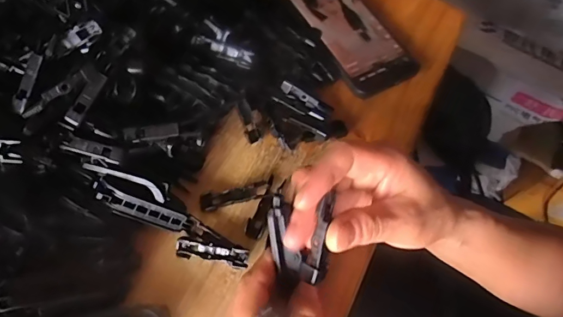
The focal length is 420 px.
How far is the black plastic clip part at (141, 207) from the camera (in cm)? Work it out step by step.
Edges: (93, 188), (188, 221)
True size ≈ 7.4 cm
Apparent size = √((188 − 93)² + (221 − 188)²) = 101 px
Depth = focal length × true size / apparent size = 420 × 7.4 / 101 = 30.8 cm
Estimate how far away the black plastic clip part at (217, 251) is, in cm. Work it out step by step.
Edges: (176, 245), (248, 260)
True size ≈ 5.5 cm
Apparent size = √((248 − 176)² + (260 − 245)²) = 74 px
Depth = focal length × true size / apparent size = 420 × 5.5 / 74 = 31.2 cm
